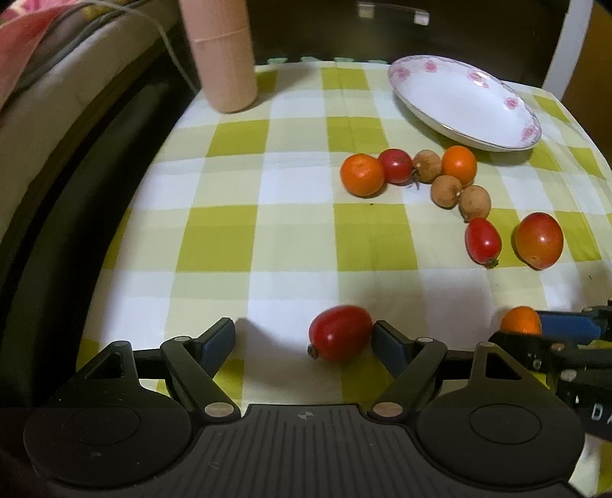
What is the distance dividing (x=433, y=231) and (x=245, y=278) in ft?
0.445

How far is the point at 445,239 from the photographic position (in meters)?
0.190

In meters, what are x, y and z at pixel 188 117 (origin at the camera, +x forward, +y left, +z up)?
(0.271, 0.131, 0.159)

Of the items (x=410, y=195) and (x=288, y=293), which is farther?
(x=410, y=195)

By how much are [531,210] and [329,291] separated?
20.2 centimetres

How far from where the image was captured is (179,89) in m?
0.289

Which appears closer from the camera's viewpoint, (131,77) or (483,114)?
(131,77)

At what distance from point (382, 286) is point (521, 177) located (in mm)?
197

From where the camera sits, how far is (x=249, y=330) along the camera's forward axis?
16.3 cm

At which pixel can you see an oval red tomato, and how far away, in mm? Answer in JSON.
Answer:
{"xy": [339, 332], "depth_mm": 134}

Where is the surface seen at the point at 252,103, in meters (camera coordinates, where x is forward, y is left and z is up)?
(0.275, 0.058, 0.170)

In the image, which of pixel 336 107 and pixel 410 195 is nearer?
pixel 410 195

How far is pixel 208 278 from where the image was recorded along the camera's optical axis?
0.589 ft

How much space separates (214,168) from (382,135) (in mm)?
154

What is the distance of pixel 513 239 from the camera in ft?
0.616

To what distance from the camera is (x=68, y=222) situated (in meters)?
0.160

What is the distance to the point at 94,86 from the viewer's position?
0.164m

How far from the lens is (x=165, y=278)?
180 millimetres
